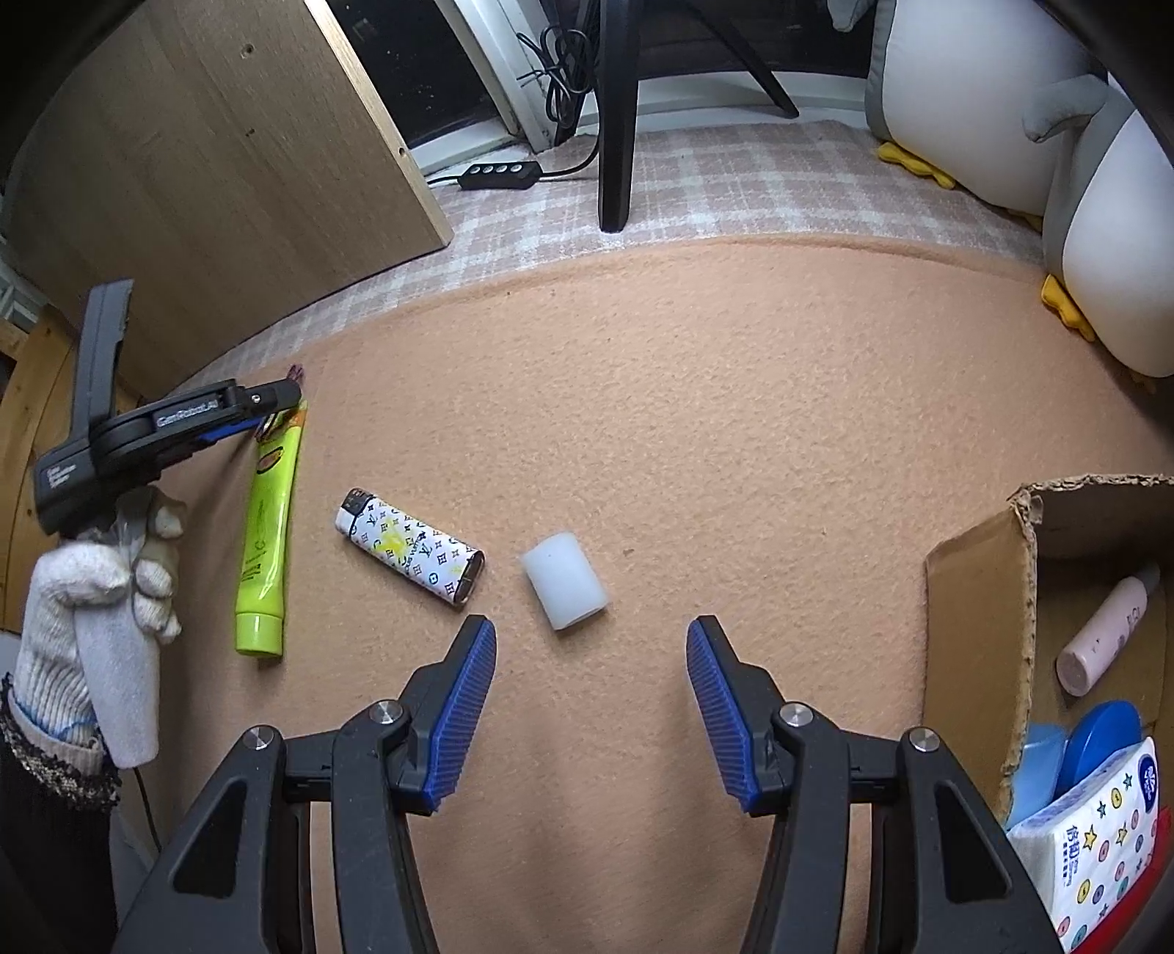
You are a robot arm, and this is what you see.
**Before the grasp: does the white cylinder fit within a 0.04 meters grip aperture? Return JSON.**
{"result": true}

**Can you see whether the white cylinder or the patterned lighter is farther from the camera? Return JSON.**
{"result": "patterned lighter"}

